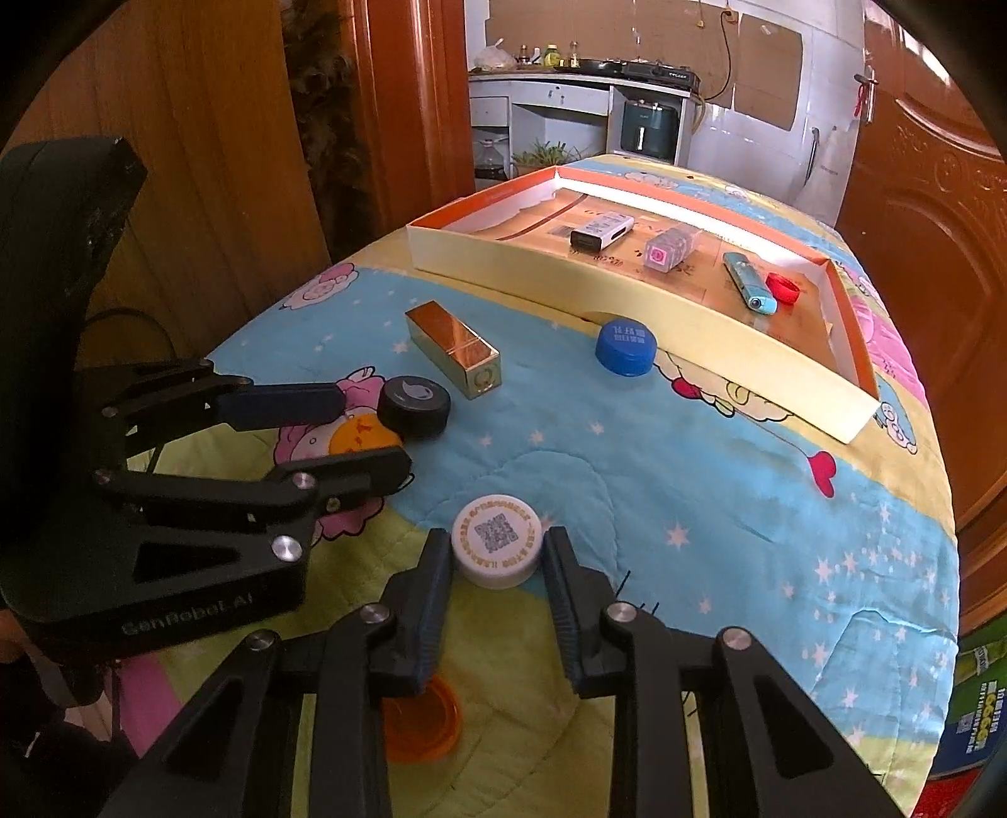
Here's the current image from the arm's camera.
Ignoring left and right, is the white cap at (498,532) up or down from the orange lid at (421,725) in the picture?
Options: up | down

up

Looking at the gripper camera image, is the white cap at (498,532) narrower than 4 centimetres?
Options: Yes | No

Yes

